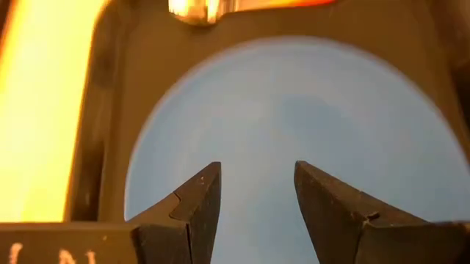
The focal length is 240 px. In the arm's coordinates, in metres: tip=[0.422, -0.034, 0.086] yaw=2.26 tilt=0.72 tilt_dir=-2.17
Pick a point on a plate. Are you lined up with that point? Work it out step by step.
Plate: at (294, 98)
Spot straight below the gripper: (275, 193)
Gap right in the picture: about 0.022 m
Gap up in the picture: about 0.077 m
Picture right, in the arm's axes = (cos(yaw), sin(yaw)) = (cos(2.26), sin(2.26)) = (-0.636, 0.772)
Picture up, in the arm's axes = (-sin(yaw), cos(yaw)) = (-0.772, -0.636)
Move = gap right * picture right + gap up * picture up = 0.022 * (-0.636, 0.772) + 0.077 * (-0.772, -0.636) = (-0.073, -0.032) m
Target = tip + move = (0.422, -0.034) + (-0.073, -0.032) = (0.349, -0.066) m
Length of the move = sqrt((-0.073)^2 + (-0.032)^2) = 0.080 m
Lined up (within 0.02 m)? 0.080 >= 0.02, so no
